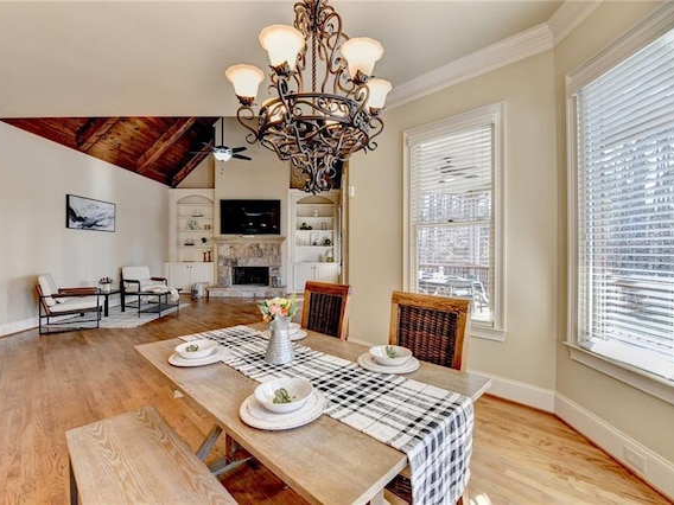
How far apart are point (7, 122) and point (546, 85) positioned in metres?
6.53

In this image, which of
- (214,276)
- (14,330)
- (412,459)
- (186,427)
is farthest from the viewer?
(214,276)

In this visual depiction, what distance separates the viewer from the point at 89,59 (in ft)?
8.47

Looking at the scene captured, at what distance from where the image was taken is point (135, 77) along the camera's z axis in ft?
9.28

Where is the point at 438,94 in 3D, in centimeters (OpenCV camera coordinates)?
(94, -146, 281)

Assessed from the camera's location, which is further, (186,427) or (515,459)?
(186,427)

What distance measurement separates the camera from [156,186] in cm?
792

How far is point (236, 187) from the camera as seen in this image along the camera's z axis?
817 centimetres

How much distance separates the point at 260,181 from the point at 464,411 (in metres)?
7.90

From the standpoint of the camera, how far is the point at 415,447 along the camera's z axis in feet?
2.72

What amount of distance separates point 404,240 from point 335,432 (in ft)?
7.64

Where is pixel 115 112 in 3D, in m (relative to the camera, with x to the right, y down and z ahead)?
(-2.49, -1.59, 3.60)

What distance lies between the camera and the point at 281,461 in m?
0.78

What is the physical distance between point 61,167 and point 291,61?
5835 millimetres

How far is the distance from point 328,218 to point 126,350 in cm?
570

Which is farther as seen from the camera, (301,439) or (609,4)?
(609,4)

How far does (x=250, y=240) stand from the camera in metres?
8.14

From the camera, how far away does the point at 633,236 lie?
164 cm

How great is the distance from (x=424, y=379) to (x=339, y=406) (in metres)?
0.40

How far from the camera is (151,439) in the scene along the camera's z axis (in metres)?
1.27

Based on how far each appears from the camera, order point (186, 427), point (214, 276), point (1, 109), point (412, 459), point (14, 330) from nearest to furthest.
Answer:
1. point (412, 459)
2. point (186, 427)
3. point (1, 109)
4. point (14, 330)
5. point (214, 276)

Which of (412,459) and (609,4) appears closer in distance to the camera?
(412,459)

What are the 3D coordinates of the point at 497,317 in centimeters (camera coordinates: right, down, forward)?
(129, 52, 243)
